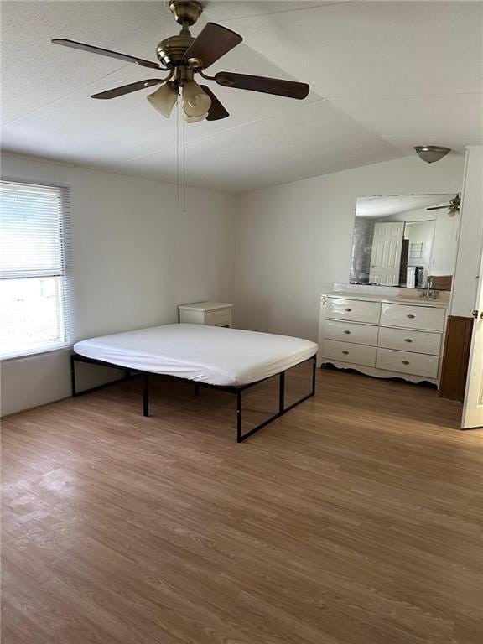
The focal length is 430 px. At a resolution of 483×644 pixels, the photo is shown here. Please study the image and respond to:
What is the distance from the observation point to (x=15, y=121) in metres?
2.85

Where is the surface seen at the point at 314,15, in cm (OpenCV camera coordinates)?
(32, -133, 188)

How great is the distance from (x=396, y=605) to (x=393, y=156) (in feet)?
14.3

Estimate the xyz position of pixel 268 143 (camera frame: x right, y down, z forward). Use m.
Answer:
(0.24, -1.59, 3.88)

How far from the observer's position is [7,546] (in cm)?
211

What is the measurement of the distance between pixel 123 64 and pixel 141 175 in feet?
7.87

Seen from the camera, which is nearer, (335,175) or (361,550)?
(361,550)

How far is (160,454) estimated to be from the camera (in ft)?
10.00

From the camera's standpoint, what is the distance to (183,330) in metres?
4.56

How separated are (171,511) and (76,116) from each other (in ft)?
8.32

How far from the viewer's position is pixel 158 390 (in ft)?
14.5

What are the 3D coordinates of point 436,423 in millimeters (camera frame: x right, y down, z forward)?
(1671, 873, 3721)

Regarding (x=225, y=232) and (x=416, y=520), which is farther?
(x=225, y=232)

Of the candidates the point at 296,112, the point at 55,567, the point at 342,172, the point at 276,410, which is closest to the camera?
the point at 55,567

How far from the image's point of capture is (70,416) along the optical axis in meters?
3.72

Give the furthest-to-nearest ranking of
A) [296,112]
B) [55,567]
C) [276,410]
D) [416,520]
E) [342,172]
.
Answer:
[342,172]
[276,410]
[296,112]
[416,520]
[55,567]

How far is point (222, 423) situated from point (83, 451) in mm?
1109

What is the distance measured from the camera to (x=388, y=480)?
278cm

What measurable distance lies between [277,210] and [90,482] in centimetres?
428

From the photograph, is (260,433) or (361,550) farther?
(260,433)

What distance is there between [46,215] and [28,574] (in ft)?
9.46

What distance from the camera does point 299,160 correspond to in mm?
4574

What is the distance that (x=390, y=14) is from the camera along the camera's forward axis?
5.95ft
